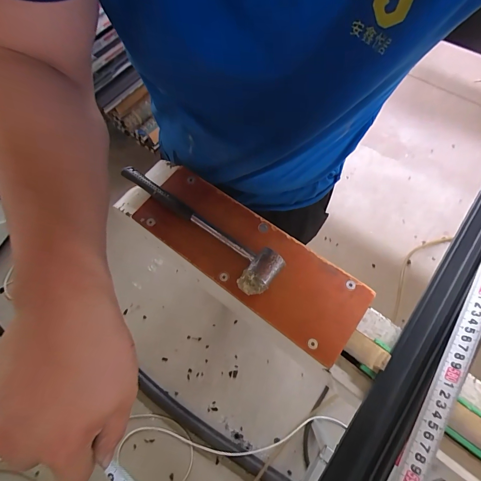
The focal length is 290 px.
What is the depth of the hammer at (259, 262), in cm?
37.7
